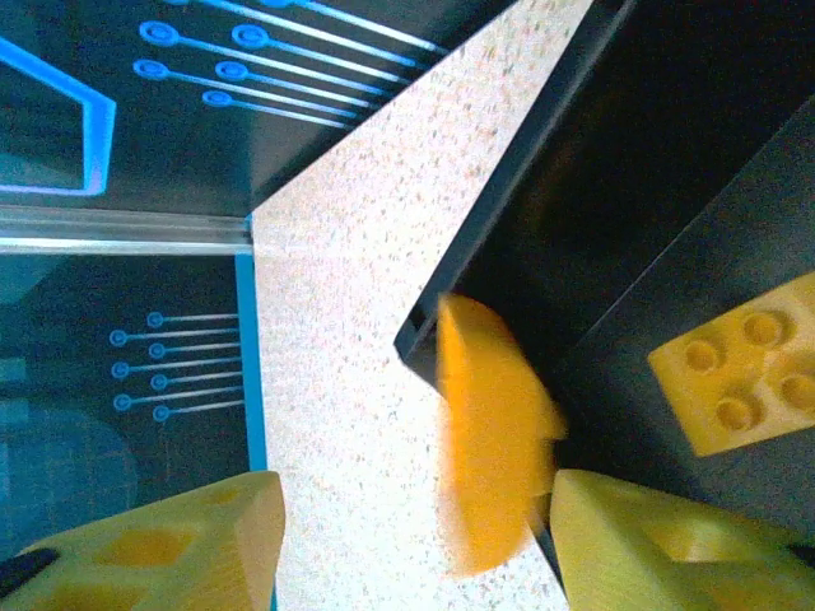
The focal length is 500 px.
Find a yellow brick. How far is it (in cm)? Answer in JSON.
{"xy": [745, 362], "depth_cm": 13.0}
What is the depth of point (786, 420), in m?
0.122
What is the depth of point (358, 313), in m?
0.344
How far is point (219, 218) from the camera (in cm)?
59.8
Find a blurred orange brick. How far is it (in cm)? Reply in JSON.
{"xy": [489, 432], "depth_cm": 11.2}
